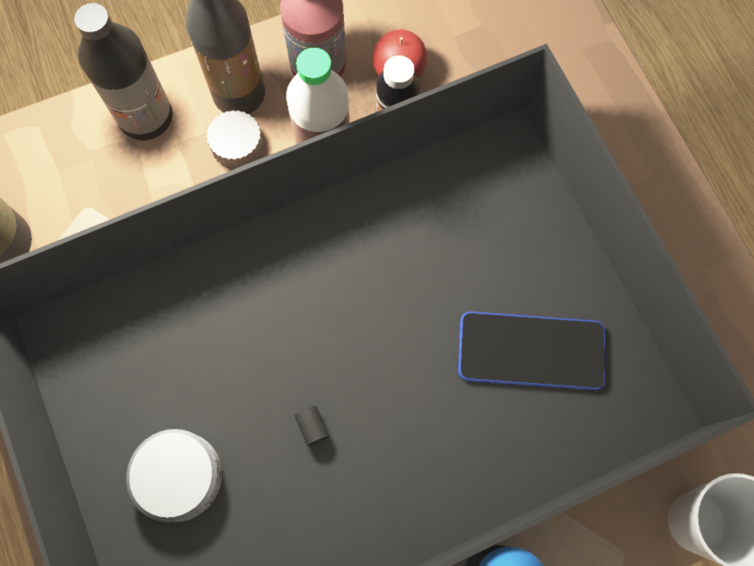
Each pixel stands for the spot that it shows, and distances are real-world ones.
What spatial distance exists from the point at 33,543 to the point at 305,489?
0.870ft

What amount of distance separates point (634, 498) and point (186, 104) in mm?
634

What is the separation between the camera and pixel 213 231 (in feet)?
2.814

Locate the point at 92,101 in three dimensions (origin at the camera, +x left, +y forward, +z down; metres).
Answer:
(0.320, 0.914, -0.204)

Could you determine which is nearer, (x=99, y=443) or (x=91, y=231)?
(x=91, y=231)

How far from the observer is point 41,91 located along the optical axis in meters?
1.842

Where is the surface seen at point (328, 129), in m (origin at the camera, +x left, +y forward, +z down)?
(0.047, 0.782, -0.148)

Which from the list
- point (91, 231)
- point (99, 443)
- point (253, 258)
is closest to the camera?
point (91, 231)

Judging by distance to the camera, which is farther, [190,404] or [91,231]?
[190,404]

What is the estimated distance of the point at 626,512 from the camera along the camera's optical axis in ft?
2.595

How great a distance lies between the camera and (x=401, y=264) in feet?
2.815

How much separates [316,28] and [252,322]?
305mm

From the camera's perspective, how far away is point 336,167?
33.24 inches

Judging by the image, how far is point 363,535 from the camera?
2.558 ft

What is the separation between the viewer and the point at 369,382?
2.697ft

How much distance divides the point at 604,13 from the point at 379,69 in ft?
0.931

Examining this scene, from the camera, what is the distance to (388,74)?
2.683 feet

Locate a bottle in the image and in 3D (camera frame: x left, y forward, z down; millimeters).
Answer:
(122, 74), at (244, 777, -200)
